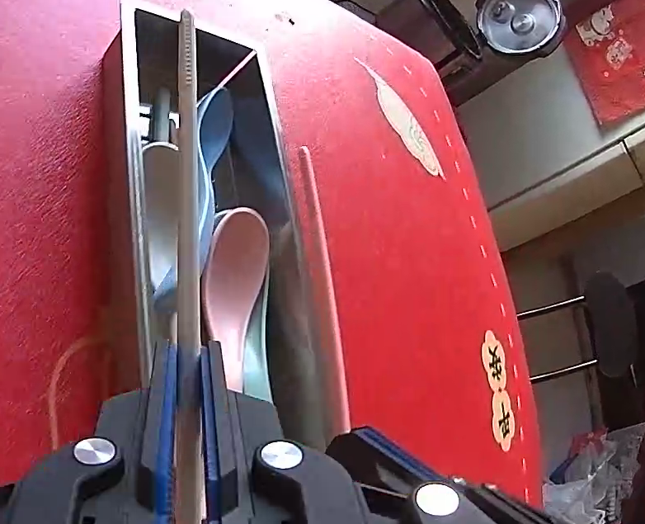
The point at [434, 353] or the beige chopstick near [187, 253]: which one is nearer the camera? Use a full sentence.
In the comparison between the point at [434, 353] and the beige chopstick near [187, 253], the closer to the camera is the beige chopstick near [187, 253].
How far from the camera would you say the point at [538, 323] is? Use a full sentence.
The depth at the point at [538, 323] is 250.5 centimetres.
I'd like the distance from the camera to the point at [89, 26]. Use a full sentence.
From the viewpoint of this photo, the point at [89, 26] is 24.9 centimetres away.
